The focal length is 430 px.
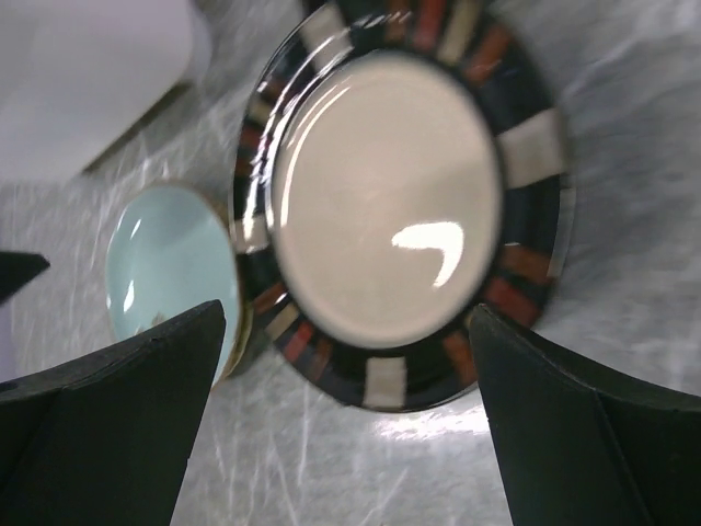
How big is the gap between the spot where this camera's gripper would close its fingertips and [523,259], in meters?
0.083

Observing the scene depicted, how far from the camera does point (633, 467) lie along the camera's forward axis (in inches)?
2.37

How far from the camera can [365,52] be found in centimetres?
23.2

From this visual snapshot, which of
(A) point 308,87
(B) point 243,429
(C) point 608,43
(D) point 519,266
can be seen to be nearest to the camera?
(D) point 519,266

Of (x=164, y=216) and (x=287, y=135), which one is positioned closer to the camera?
(x=287, y=135)

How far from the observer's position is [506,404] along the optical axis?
11.2cm

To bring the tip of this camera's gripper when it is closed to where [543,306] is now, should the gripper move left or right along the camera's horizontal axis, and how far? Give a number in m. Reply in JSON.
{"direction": "right", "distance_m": 0.080}

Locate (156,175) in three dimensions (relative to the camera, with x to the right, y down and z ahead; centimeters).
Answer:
(-21.6, -9.0, 45.6)

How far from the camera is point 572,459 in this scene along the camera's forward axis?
7.7 cm

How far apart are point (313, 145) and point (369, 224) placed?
0.216 feet

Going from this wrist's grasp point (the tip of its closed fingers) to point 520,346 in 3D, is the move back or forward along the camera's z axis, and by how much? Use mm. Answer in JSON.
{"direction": "back", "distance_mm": 47}

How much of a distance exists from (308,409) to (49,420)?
287mm

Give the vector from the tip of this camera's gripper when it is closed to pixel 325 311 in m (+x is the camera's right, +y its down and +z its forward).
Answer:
(-0.015, 0.014, 0.122)

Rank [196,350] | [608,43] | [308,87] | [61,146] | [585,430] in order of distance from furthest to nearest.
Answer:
[61,146] > [308,87] > [608,43] > [196,350] > [585,430]

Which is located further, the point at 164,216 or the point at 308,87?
the point at 164,216

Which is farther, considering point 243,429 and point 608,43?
point 243,429

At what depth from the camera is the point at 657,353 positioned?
0.688 ft

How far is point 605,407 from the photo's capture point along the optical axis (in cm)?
6.7

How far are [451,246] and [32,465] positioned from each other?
7.07 inches

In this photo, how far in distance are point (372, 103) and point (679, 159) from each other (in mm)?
154

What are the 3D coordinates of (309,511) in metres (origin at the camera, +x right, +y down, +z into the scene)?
(-0.040, 0.200, 0.341)

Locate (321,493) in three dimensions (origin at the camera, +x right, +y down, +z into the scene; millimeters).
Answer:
(-29, 182, 334)

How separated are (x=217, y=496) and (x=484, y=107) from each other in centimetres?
41.2

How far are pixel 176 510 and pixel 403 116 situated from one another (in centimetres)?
45.6

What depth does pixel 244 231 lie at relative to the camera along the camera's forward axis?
302 millimetres

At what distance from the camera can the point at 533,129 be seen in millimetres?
173

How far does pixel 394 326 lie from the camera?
23.7 cm
